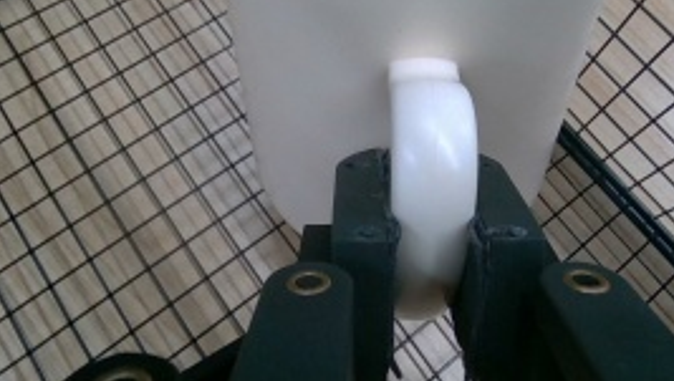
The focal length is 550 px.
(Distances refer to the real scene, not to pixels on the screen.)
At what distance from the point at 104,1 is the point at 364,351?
0.598 ft

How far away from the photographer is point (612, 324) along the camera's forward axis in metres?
0.061

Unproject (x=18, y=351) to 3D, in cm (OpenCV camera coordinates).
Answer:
(-9.2, 4.7, 16.6)

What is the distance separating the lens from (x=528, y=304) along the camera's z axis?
7.5cm

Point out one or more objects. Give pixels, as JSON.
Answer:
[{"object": "cream mug", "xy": [417, 13]}]

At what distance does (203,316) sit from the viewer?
0.556 ft

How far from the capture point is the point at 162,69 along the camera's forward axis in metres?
0.198

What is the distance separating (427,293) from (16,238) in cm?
14.6

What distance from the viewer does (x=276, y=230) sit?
178mm

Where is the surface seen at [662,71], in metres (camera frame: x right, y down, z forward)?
(0.126, -0.046, 0.202)

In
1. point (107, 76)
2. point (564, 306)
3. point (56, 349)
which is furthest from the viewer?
point (107, 76)

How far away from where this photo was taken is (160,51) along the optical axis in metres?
0.200

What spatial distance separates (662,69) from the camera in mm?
203

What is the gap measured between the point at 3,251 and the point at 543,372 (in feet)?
0.548

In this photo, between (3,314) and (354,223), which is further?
(3,314)

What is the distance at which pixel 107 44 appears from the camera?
200 millimetres

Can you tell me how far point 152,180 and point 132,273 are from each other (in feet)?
0.101

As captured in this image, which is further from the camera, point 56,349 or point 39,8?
point 39,8
